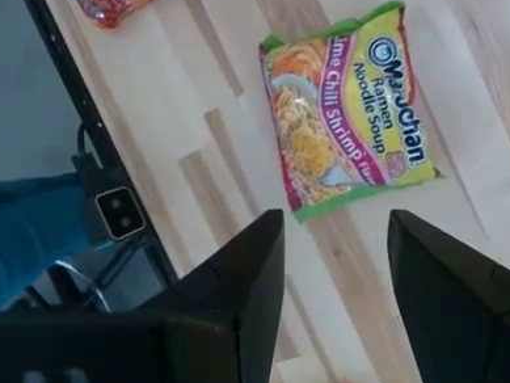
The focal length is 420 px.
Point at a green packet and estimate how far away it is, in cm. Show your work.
Location: (338, 74)
Edge pixels: (330, 28), (365, 197)
Span in pixels = sqrt((365 - 330)^2 + (197 - 28)^2) = 173 px
Actual span ≈ 13.0 cm
Depth = focal length * actual span / span in pixels = 420 * 13.0 / 173 = 31.6 cm
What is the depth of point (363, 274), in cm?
36.5
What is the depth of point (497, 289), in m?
0.064
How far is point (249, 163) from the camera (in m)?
0.375
